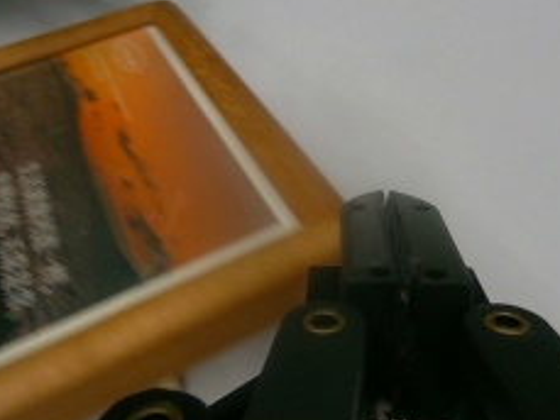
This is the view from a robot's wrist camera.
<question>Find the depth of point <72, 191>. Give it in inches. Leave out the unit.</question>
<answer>6.6</answer>
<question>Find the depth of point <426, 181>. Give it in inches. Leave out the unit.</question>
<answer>8.5</answer>
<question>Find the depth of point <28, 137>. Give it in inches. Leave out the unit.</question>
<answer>7.5</answer>
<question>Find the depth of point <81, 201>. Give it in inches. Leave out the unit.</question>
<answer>6.5</answer>
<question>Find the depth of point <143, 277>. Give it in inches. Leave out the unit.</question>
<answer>5.6</answer>
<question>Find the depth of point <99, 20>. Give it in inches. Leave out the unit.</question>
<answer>9.4</answer>
